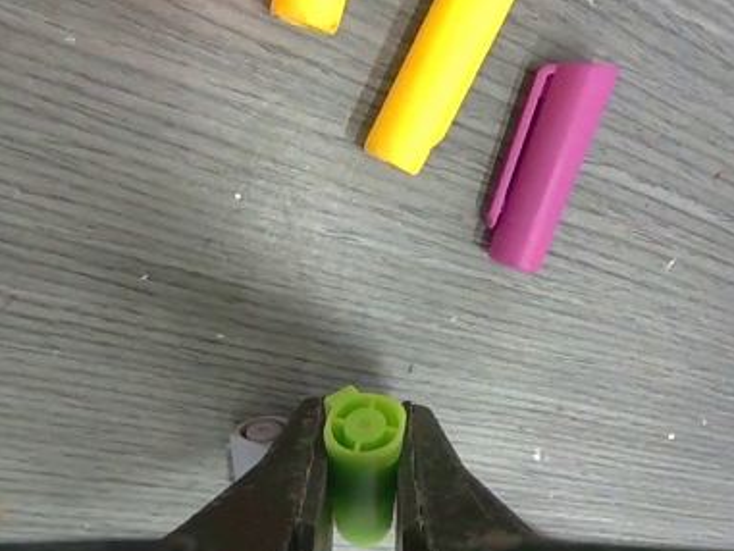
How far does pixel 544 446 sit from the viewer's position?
0.595 feet

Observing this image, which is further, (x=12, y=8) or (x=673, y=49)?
(x=673, y=49)

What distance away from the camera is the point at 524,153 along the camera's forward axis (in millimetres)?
149

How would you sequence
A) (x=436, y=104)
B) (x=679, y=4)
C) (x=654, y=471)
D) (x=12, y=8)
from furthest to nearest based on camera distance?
1. (x=654, y=471)
2. (x=679, y=4)
3. (x=436, y=104)
4. (x=12, y=8)

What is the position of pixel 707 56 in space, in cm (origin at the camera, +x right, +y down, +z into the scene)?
(7.4, -4.7, 16.6)

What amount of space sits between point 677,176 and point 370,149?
3.11 inches

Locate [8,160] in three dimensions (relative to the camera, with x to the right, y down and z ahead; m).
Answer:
(-0.055, -0.017, 0.116)

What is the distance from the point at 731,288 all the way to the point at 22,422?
167 mm

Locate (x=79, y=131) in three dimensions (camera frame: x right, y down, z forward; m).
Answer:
(-0.045, -0.022, 0.119)

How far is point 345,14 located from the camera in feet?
0.43

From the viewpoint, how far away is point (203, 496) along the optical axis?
0.482 ft

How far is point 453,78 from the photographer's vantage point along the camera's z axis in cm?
13.2

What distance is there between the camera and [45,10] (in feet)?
0.37

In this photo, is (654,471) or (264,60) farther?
(654,471)

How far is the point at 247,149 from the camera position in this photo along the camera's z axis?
131 millimetres

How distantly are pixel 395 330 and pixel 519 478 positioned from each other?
57mm

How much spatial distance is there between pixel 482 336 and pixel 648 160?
53 millimetres

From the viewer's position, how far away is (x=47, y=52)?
0.11m

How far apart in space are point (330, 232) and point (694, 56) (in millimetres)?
89

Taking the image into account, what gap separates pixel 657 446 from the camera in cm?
19.9

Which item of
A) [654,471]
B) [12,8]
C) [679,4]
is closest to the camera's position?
[12,8]

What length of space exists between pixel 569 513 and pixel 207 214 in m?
0.12

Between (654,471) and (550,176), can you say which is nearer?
(550,176)
